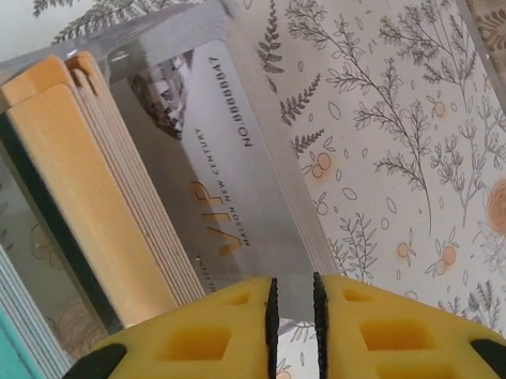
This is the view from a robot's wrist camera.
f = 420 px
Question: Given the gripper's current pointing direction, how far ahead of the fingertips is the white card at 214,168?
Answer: 35 mm

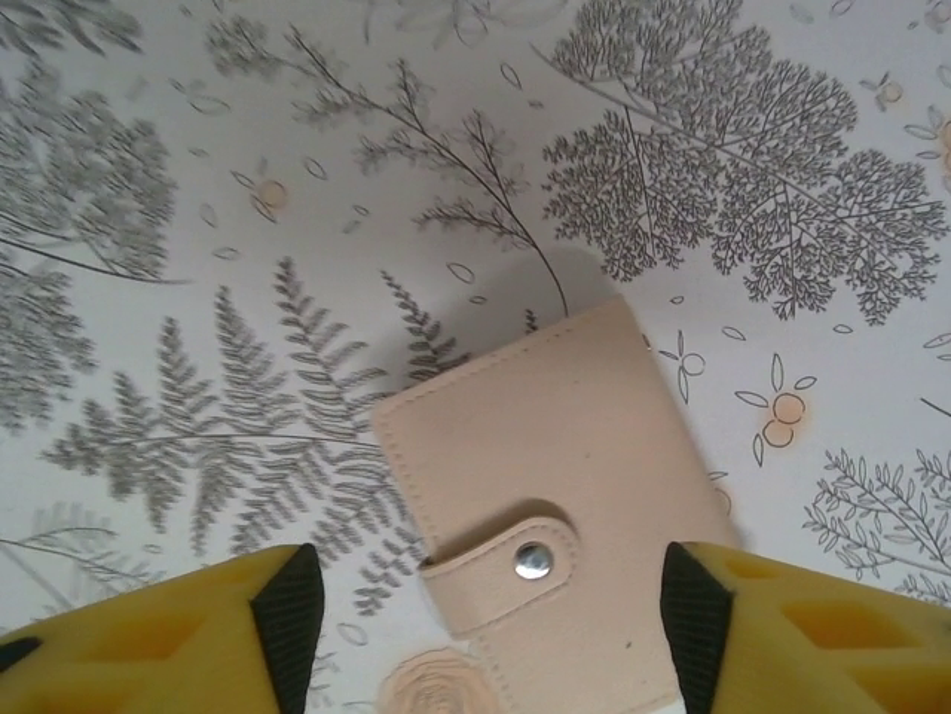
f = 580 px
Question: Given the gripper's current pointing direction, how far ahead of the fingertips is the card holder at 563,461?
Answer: 54 mm

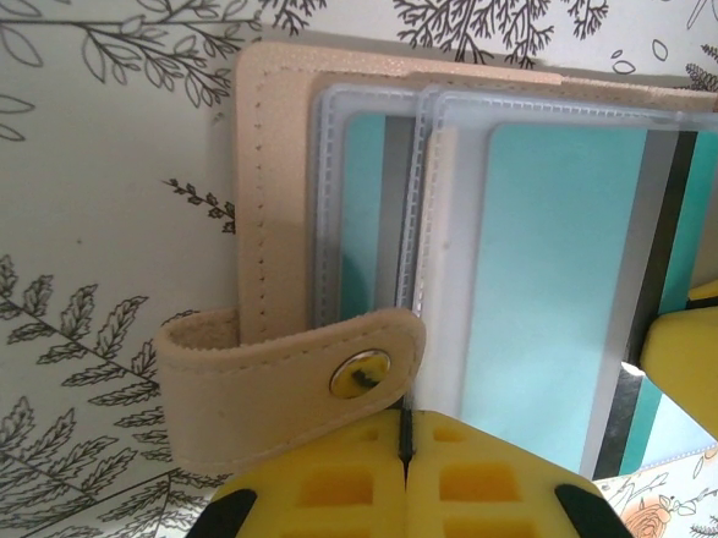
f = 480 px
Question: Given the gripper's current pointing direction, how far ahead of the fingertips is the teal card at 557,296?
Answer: 16 mm

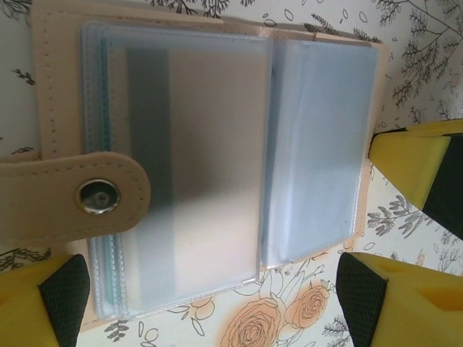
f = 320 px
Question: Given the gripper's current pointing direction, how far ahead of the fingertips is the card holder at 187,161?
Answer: 26 mm

